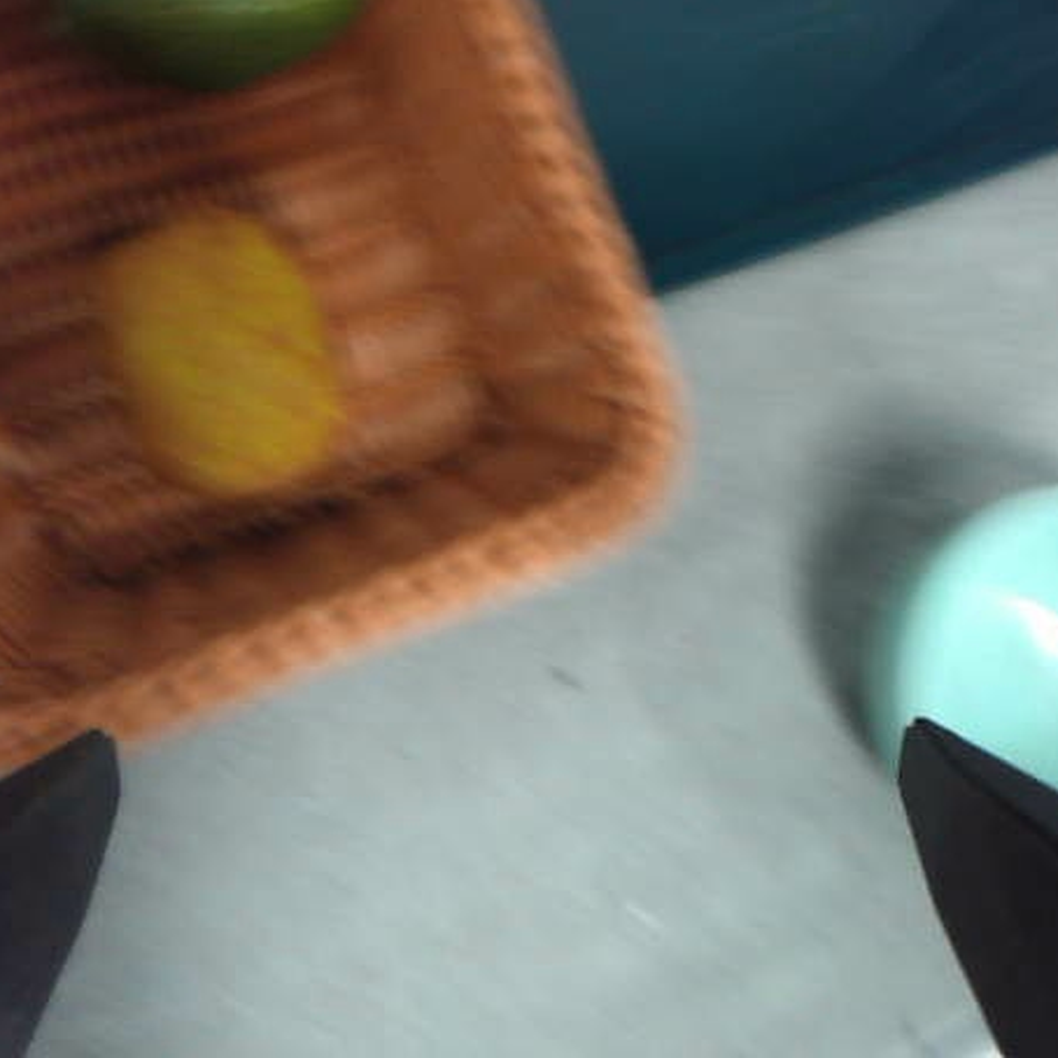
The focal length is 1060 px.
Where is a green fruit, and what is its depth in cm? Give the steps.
Location: (208, 15)
Edges: (66, 15), (355, 15)
Span in the image = 355 - 66 = 289 px
Physical span ~ 7.2 cm
Distance = focal length * physical span / span in the image = 1060 * 7.2 / 289 = 26.4 cm
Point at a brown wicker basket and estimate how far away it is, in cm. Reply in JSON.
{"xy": [33, 593], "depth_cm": 26.9}
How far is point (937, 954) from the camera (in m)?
0.339
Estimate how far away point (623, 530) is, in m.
0.265
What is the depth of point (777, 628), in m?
0.337
